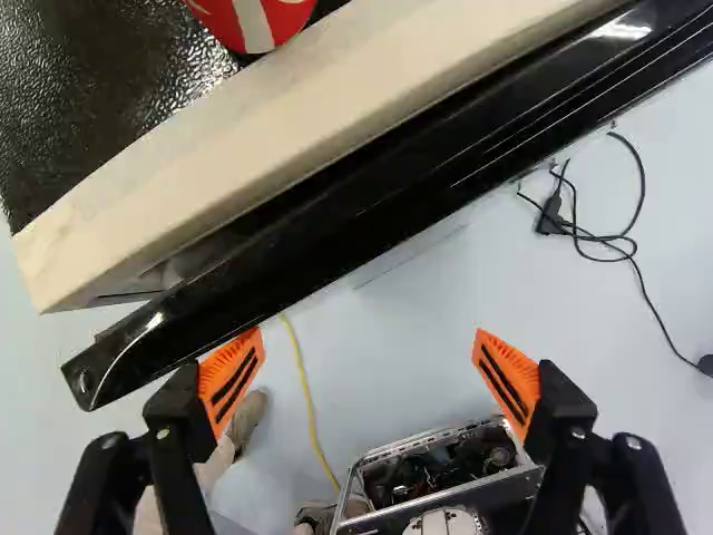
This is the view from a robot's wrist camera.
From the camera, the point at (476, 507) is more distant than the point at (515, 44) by 473 mm.
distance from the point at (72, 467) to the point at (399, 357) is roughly 1514 mm
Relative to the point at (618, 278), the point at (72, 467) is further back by 263 mm.
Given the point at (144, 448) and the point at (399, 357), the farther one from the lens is the point at (399, 357).
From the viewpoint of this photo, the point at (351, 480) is 805 mm away.
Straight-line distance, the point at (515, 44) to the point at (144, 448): 232 mm.
